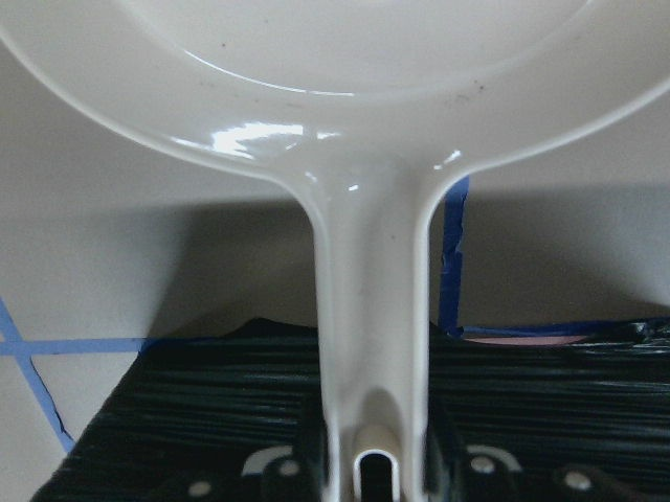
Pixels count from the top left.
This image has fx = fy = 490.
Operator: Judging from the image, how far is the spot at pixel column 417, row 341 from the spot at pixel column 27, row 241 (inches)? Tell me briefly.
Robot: About 7.7 in.
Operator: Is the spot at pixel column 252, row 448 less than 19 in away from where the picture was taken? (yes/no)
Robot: Yes
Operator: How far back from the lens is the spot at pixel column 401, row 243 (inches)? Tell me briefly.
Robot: The camera is 5.3 in from the spot at pixel column 401, row 243.
